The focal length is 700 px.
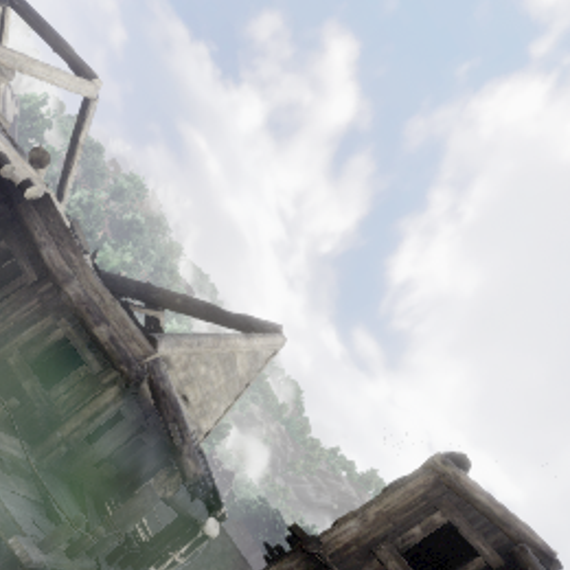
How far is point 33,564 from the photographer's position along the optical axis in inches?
344

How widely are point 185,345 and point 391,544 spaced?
5.65 metres

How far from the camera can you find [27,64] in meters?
18.6

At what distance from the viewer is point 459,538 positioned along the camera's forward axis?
1145 centimetres

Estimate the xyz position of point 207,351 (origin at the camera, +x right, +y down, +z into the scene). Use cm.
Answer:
(-170, 149, 1486)

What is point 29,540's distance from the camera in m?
9.28

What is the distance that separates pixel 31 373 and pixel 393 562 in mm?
7382

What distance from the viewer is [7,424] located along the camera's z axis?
12352mm

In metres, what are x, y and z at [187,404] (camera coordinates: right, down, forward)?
(-2.40, 2.95, 16.66)

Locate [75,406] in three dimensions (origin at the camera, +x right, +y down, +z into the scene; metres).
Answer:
(-3.96, 2.30, 12.65)

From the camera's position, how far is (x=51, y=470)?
13.3 meters

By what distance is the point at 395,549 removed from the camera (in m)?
11.0

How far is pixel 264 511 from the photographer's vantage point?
2572 inches

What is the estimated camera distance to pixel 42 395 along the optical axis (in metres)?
12.6

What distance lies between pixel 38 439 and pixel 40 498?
3.69ft

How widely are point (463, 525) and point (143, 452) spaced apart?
8486 mm
